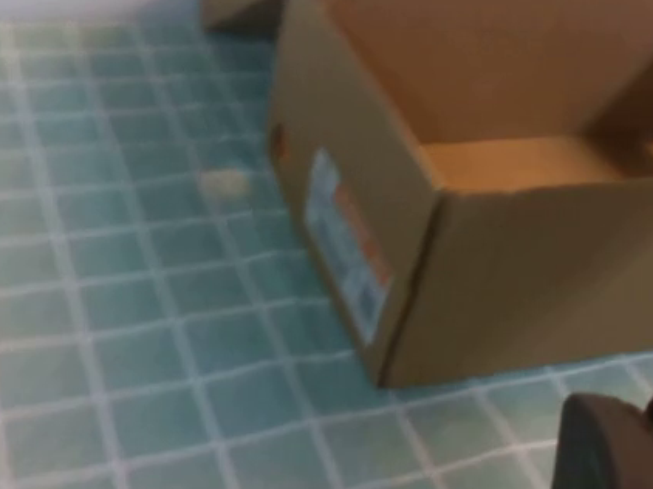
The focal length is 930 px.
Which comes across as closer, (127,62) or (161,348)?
(161,348)

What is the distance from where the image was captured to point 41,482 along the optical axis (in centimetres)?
40.8

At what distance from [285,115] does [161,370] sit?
192mm

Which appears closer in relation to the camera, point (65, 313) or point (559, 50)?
point (65, 313)

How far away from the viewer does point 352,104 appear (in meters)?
0.488

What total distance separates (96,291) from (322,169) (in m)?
0.143

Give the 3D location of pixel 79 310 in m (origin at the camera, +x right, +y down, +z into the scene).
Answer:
(-0.131, 0.035, 0.490)

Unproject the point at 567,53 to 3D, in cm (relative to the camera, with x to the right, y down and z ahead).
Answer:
(16.2, -12.9, 64.9)

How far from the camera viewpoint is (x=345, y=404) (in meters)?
0.468

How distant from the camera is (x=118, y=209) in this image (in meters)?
0.558

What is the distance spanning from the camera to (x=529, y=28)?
62.4 cm

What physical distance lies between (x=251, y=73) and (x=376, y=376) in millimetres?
309

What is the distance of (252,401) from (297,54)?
0.699 feet

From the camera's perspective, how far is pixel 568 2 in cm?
62.1

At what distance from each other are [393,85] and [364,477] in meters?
0.280

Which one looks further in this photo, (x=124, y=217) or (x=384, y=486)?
(x=124, y=217)

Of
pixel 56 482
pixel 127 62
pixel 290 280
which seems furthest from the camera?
pixel 127 62

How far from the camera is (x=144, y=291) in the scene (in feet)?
1.664

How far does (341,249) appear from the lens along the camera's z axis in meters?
0.507

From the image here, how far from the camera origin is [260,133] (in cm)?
64.1

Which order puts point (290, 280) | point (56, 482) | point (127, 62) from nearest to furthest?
point (56, 482), point (290, 280), point (127, 62)

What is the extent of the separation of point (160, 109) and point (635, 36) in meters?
0.330

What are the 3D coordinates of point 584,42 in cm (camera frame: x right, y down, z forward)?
(17.3, -13.6, 64.9)
